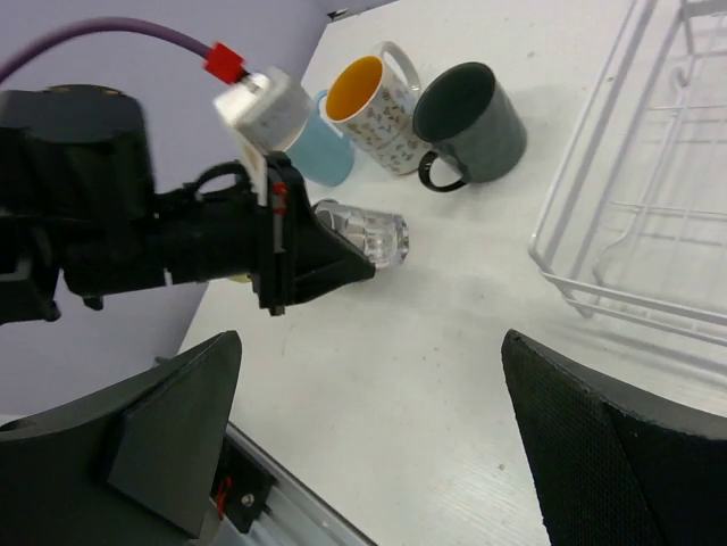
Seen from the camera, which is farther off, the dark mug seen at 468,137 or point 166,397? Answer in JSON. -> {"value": "dark mug seen at 468,137"}
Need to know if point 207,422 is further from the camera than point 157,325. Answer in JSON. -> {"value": false}
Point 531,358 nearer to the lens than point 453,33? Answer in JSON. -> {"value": true}
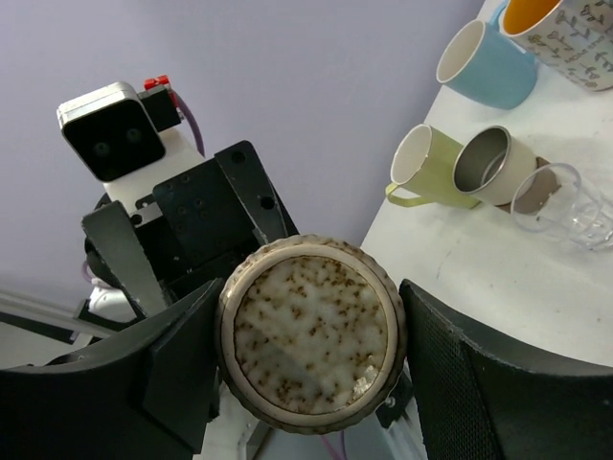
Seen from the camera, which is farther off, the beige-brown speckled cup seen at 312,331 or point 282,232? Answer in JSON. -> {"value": "point 282,232"}
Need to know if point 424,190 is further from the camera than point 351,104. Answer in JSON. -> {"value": false}
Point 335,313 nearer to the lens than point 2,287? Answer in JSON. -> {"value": true}
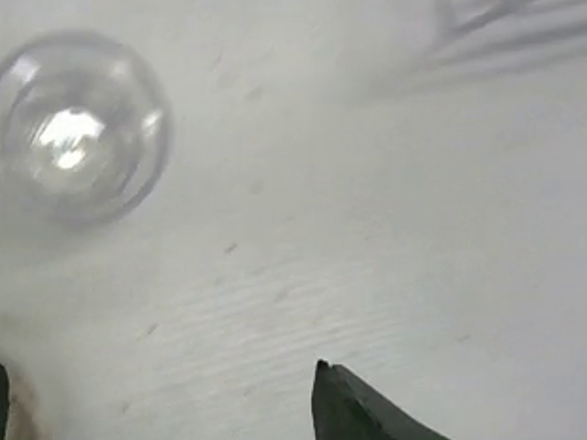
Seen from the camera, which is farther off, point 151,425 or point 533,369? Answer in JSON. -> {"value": "point 533,369"}
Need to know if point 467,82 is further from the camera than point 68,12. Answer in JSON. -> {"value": true}
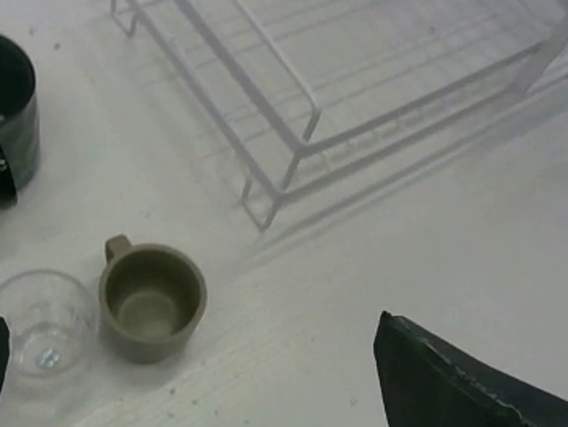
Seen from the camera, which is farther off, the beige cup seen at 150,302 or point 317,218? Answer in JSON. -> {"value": "point 317,218"}
